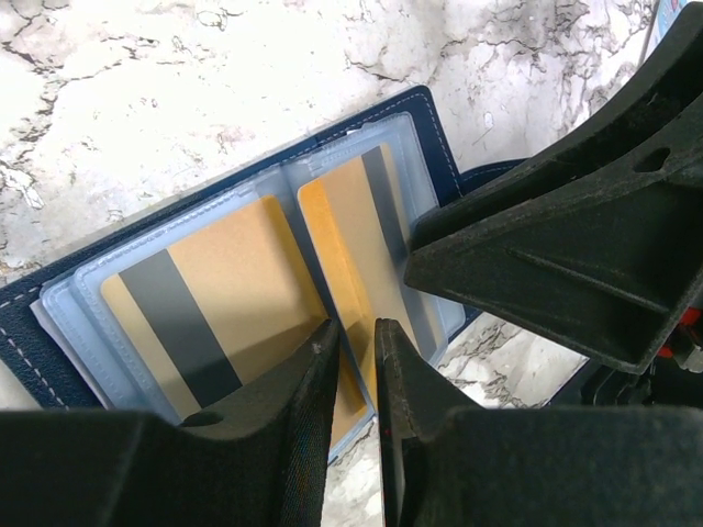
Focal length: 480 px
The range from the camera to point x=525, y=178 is 16 cm.
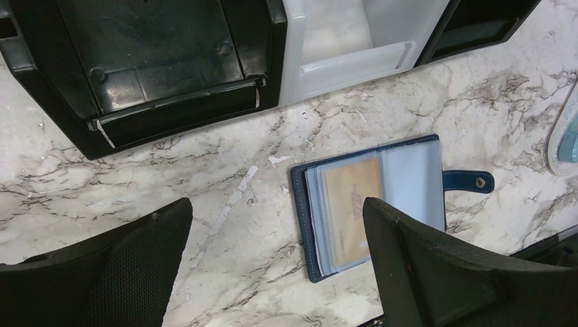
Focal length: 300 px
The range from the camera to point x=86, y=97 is 17 cm.
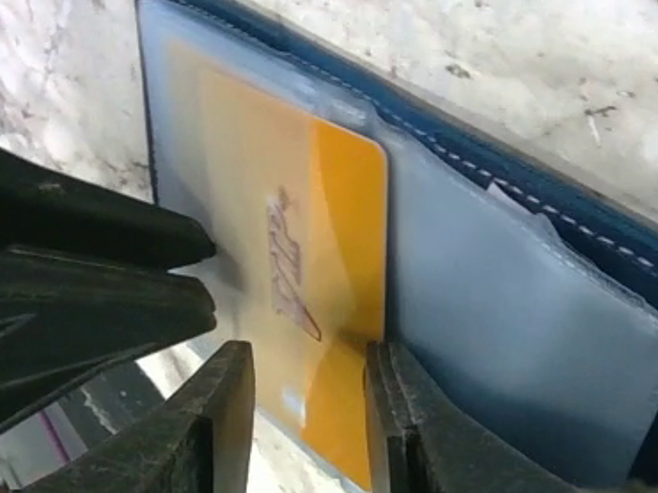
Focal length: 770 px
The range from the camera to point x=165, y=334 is 17 cm.
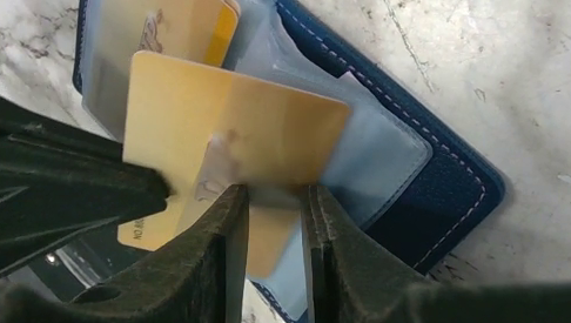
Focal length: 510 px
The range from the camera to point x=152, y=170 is 15 cm.
